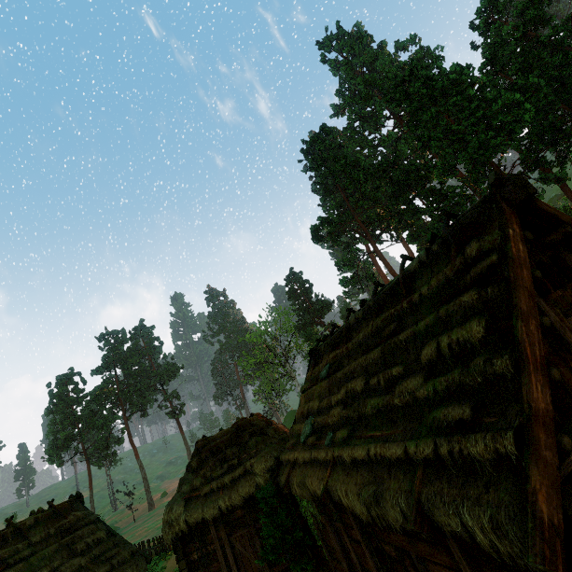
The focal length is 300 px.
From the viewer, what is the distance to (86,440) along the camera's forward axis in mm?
67152

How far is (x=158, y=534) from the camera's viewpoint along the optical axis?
33.4 m

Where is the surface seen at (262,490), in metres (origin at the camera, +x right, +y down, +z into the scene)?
(-0.93, 8.21, 12.10)

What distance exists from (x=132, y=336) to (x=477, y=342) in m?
76.6

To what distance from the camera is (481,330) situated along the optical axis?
198 inches

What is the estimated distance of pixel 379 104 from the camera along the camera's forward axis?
4478 centimetres

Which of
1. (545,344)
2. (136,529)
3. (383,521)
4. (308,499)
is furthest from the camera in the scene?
(136,529)

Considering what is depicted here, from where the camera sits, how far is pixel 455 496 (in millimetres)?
4299

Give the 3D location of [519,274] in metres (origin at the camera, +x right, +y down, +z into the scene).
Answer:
(4.00, -0.19, 5.04)

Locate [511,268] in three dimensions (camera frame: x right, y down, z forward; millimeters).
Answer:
(3982, -315, 5189)

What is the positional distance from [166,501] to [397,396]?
218 feet

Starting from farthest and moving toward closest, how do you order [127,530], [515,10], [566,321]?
[127,530], [515,10], [566,321]

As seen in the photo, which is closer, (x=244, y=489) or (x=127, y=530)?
(x=244, y=489)

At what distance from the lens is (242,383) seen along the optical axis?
79.3 meters

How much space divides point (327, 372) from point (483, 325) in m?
7.83

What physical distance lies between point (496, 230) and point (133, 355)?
72.8m

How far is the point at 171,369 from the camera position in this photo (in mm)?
64159

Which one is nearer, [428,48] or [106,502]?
[428,48]

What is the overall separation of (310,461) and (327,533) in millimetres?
2491

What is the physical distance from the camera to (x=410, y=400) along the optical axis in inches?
248

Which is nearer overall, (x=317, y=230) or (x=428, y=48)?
(x=317, y=230)

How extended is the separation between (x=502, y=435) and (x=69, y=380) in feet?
248

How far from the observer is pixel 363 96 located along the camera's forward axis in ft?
141
